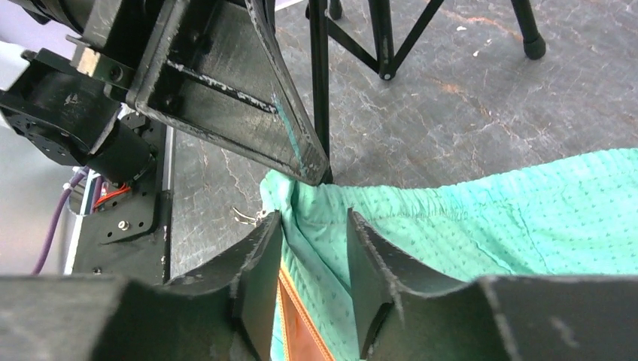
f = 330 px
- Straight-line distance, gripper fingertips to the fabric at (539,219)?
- Roughly 17.5 cm.
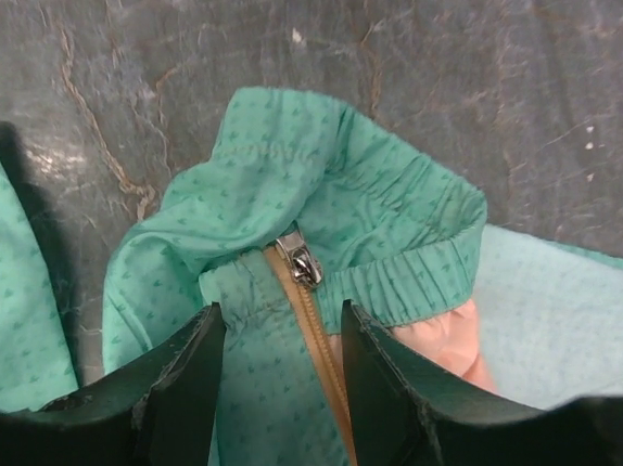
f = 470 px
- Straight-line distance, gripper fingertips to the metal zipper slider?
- Roughly 2.0 cm.
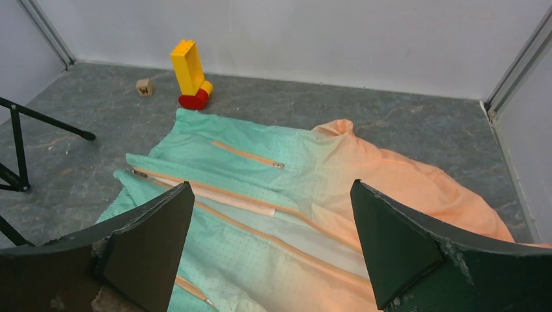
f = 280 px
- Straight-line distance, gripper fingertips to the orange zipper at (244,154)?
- Roughly 40.3 cm.
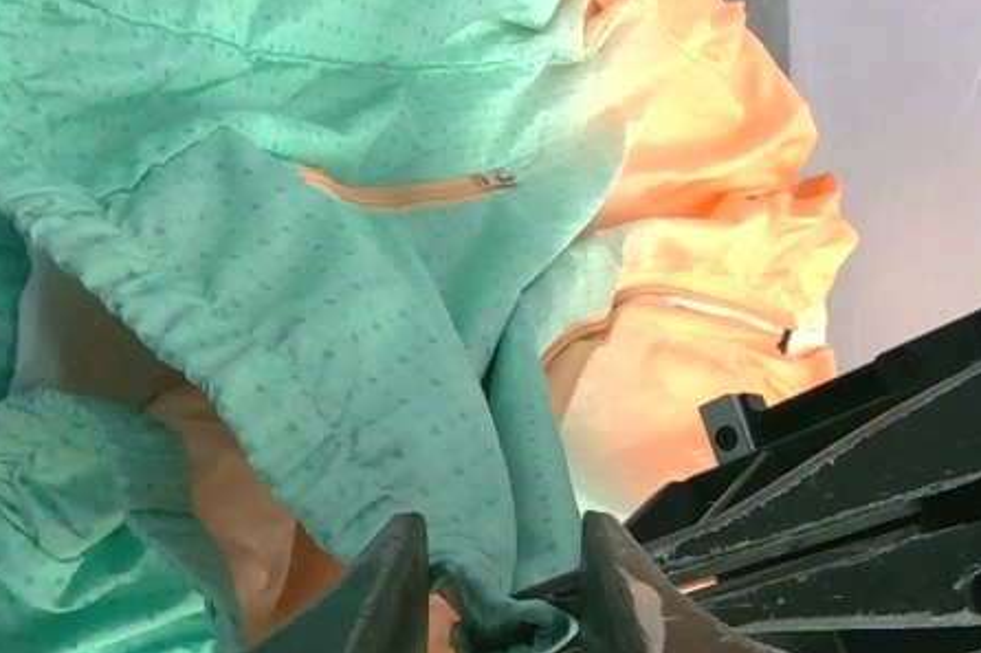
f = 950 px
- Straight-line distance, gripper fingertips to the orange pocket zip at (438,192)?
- Roughly 23.0 cm.
